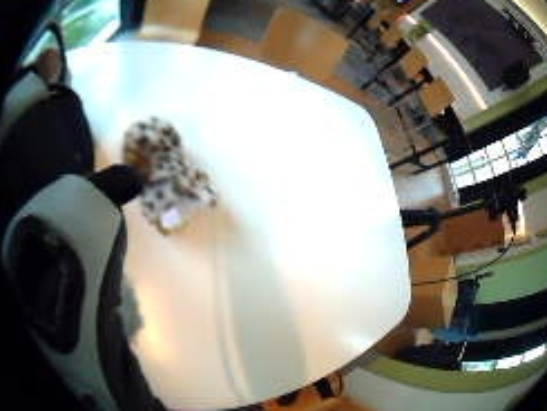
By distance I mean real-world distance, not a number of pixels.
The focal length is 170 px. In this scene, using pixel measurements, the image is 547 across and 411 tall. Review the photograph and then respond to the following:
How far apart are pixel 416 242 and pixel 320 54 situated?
110.0 cm

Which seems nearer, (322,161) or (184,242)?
(184,242)

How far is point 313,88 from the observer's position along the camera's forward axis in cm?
38.9

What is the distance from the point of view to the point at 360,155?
0.381m

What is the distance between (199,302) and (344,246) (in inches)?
10.81

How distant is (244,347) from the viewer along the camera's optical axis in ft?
0.713

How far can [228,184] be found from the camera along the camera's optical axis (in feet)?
0.891

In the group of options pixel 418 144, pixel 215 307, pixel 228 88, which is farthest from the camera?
pixel 418 144

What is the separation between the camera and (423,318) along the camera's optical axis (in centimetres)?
113.0

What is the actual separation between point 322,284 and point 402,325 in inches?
77.06

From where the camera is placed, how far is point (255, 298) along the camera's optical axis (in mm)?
244

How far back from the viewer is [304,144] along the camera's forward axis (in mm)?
335

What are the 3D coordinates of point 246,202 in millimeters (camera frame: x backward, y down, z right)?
(-274, -5, -44)

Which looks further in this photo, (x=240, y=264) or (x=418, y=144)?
(x=418, y=144)

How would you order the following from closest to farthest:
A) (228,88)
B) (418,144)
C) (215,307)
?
(215,307) → (228,88) → (418,144)

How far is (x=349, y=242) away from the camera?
0.314m

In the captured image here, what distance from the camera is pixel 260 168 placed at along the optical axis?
11.55 inches

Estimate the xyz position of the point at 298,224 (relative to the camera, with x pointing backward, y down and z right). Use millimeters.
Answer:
(-292, 33, 43)

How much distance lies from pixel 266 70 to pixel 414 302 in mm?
2227

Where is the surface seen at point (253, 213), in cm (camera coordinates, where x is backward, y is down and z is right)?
(-27.4, 1.3, -3.3)

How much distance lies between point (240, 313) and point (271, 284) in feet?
0.222

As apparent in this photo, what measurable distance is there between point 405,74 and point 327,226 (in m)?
3.028
